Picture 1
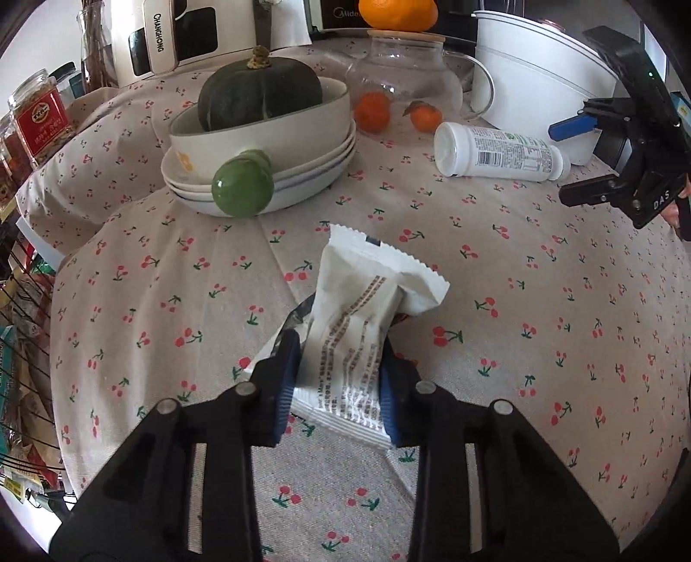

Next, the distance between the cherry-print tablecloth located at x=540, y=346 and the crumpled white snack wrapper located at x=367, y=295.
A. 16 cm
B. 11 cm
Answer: B
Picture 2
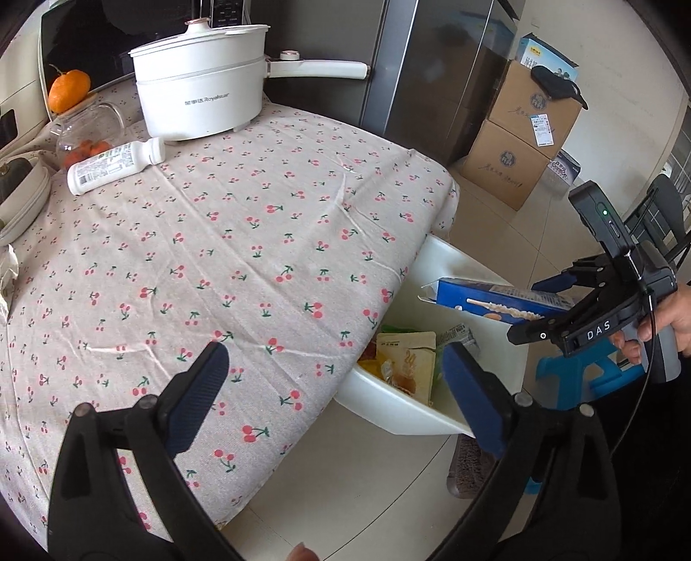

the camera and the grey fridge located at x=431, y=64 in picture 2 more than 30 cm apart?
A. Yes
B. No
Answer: A
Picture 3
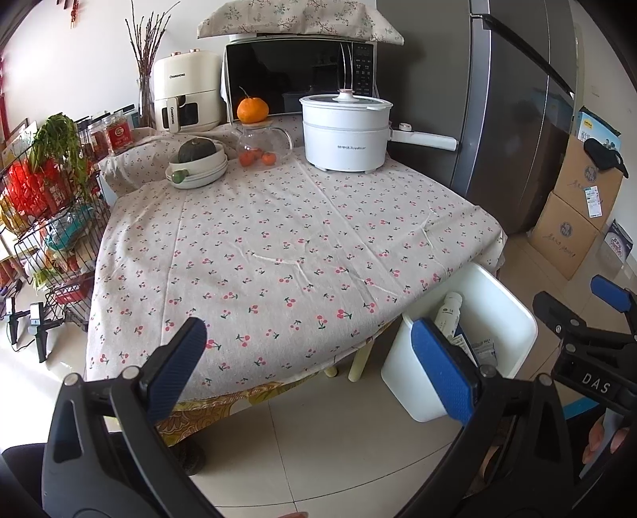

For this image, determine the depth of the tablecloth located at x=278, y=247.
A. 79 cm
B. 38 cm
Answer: B
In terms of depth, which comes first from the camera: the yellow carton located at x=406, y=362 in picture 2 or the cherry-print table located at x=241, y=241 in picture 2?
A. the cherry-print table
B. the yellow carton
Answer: A
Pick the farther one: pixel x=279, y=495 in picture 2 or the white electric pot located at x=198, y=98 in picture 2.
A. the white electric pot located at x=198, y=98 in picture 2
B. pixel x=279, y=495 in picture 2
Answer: B
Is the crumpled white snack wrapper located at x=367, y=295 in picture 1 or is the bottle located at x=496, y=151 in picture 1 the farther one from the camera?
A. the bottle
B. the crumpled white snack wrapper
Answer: A
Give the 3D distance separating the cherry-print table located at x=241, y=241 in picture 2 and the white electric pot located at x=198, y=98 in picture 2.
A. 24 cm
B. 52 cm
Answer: A
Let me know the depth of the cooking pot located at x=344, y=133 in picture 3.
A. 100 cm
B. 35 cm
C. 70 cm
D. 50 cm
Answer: D
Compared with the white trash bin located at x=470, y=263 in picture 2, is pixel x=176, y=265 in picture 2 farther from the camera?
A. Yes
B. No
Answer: B
